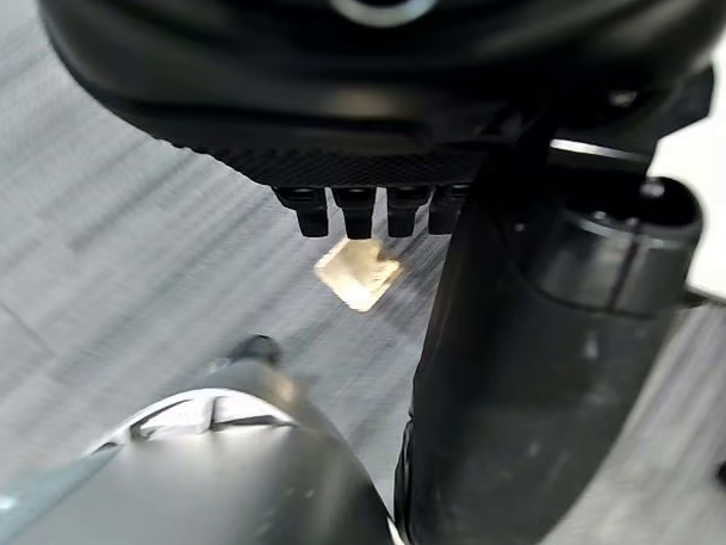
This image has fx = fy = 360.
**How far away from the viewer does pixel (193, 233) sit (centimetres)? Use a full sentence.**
The depth of pixel (193, 233) is 60.1 centimetres.

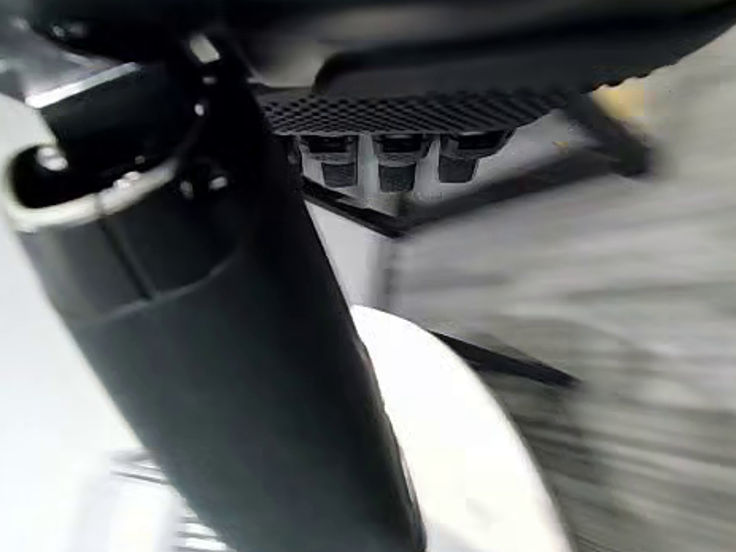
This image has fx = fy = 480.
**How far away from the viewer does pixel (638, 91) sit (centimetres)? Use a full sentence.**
The depth of pixel (638, 91) is 77.1 centimetres.

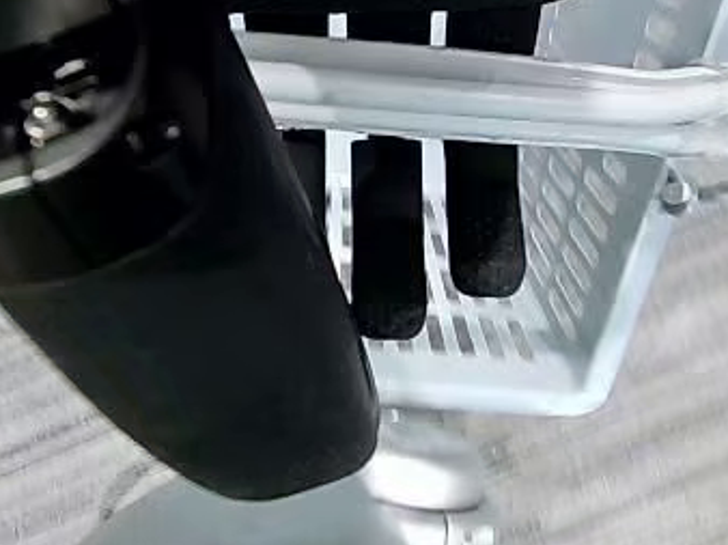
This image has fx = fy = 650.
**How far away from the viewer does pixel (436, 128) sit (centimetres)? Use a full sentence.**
The depth of pixel (436, 128) is 11.5 centimetres.

